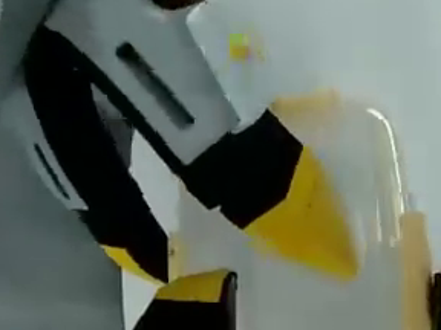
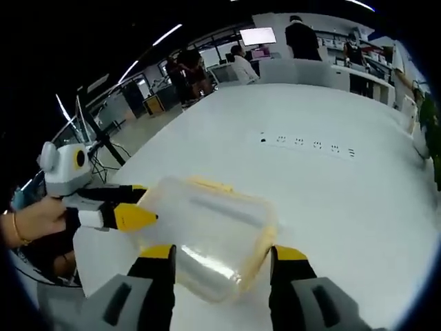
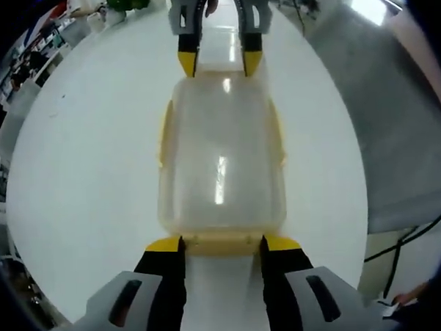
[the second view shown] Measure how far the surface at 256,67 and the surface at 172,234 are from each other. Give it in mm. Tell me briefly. Looks like 2570 millimeters.
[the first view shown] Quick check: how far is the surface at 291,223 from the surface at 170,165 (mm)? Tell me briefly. Roughly 36 millimeters.
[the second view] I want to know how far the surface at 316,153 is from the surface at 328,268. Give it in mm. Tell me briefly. About 216 millimeters.
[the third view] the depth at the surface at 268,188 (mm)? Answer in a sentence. I'd estimate 139 millimeters.
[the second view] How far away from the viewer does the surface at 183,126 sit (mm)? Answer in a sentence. The surface at 183,126 sits about 543 millimeters away.
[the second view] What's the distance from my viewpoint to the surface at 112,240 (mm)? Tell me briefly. Estimated at 242 millimeters.
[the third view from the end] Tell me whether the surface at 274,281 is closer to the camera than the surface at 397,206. nope
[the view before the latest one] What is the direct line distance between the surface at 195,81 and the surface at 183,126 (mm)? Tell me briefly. Close to 3024 millimeters.
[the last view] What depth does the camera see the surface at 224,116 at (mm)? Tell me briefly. Looks like 159 millimeters.
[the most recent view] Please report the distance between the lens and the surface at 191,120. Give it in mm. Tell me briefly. About 160 millimeters.
